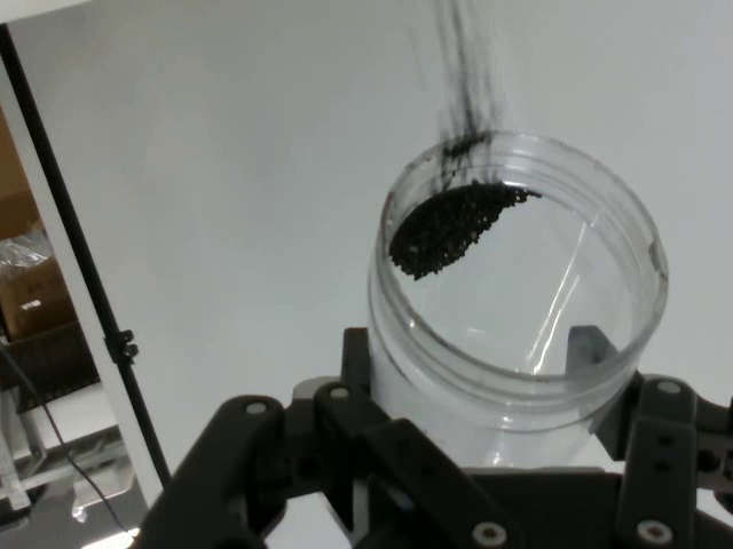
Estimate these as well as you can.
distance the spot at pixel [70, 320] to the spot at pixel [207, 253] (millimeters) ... 862
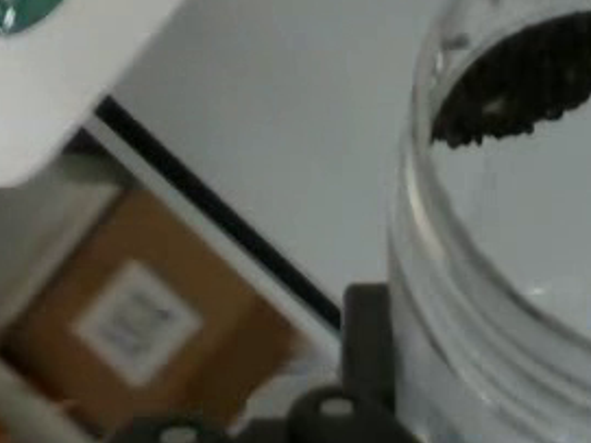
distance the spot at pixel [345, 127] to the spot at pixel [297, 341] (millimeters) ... 324
